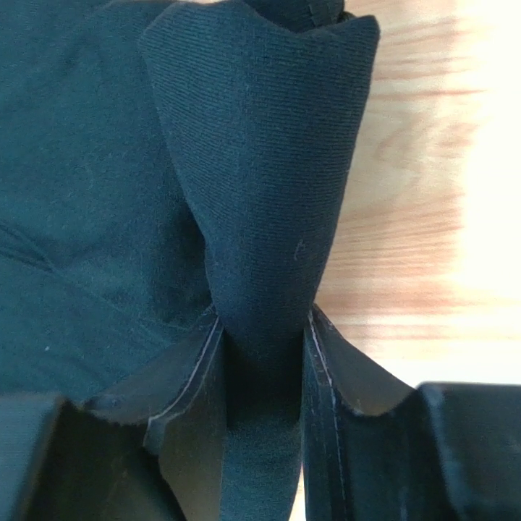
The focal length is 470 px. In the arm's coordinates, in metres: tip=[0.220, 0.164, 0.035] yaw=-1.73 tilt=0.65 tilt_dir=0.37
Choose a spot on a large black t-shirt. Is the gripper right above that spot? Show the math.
Large black t-shirt: pixel (80, 154)
Going straight down, the gripper lands at: (260, 312)
Offset right in the picture ≈ -0.083 m
Offset up in the picture ≈ 0.045 m
Picture right, in the arm's axes = (cos(yaw), sin(yaw)) = (cos(-1.73), sin(-1.73)) = (-0.159, -0.987)
Picture up, in the arm's axes = (-sin(yaw), cos(yaw)) = (0.987, -0.159)
Move = offset right × picture right + offset up × picture up = -0.083 × (-0.159, -0.987) + 0.045 × (0.987, -0.159) = (0.058, 0.075) m
Goal = tip + move = (0.220, 0.164) + (0.058, 0.075) = (0.278, 0.239) m
Length of the move = √(0.058² + 0.075²) = 0.095 m
Lined up (within 0.02 m)? 0.095 ≥ 0.02, so no
